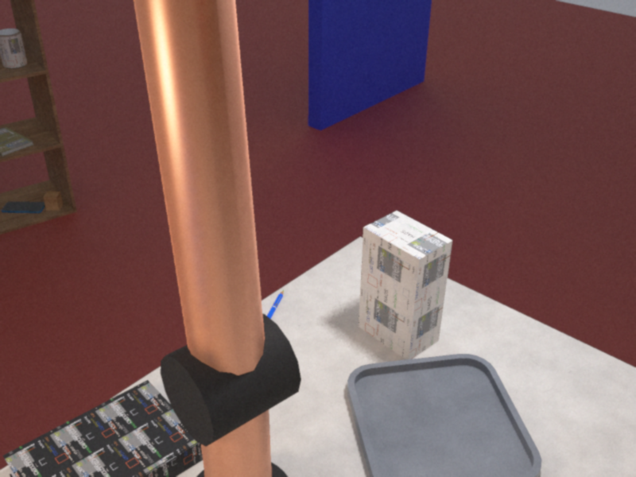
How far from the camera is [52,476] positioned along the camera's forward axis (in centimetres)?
73.7

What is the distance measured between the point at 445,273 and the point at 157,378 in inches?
14.86

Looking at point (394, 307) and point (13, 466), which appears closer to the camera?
point (13, 466)

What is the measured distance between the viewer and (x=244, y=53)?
159.58 inches

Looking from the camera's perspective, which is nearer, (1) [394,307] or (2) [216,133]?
(2) [216,133]

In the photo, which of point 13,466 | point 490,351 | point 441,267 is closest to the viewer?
point 13,466

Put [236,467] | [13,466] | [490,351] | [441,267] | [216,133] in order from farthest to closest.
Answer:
1. [490,351]
2. [441,267]
3. [13,466]
4. [236,467]
5. [216,133]

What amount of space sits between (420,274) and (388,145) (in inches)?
90.82

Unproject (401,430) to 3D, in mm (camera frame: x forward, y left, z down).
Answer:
(828, -95, 218)

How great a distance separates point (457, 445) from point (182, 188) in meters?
0.477

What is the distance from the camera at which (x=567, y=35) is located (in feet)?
14.366

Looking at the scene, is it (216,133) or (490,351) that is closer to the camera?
(216,133)

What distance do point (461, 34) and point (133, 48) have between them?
6.317 feet

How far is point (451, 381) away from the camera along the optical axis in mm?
894

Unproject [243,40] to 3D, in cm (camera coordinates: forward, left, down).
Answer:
(424.5, 43.3, -115.4)

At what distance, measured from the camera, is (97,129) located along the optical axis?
322.1 centimetres

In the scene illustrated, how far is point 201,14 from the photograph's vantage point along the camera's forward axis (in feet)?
1.449

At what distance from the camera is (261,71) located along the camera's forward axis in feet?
12.572

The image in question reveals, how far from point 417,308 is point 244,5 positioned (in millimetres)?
4320

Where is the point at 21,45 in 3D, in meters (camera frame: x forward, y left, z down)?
(2.337, 0.949, -0.618)

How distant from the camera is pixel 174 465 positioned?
2.511 feet

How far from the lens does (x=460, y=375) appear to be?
90.2cm
